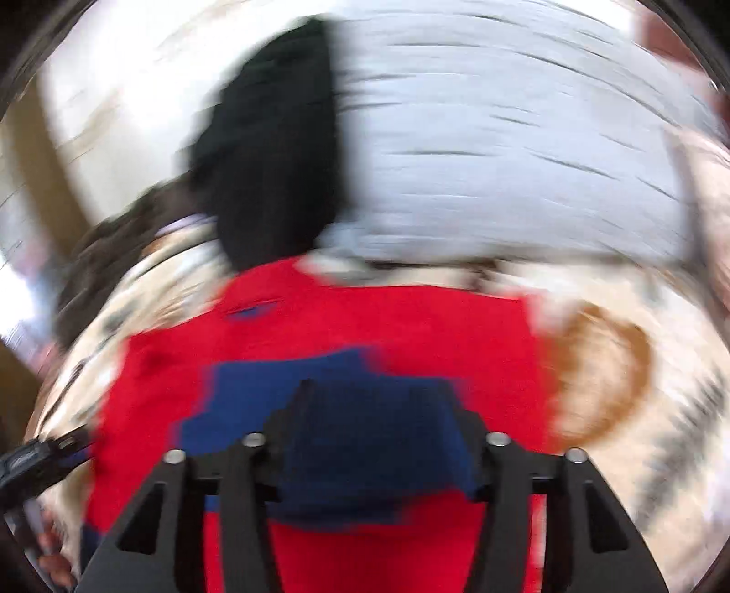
What's the distance to the spot at 524,529 from the camera position?

Approx. 1.6 in.

is the spot at 393,233 further away than 7 in from cam

Yes.

Which is further into the scene, the spot at 365,337 or the spot at 398,507?

The spot at 365,337.

camera to the spot at 448,91 distance pls

Approx. 7.3 in.

Tell me the distance from the viewpoint to the spot at 388,315.

Approx. 8.1 in.

What distance separates the spot at 346,141 from the camera?

Approx. 9.4 in.

In three-dimensional space, how far apart are the spot at 388,315 and the spot at 393,233?

Approx. 3.2 in.

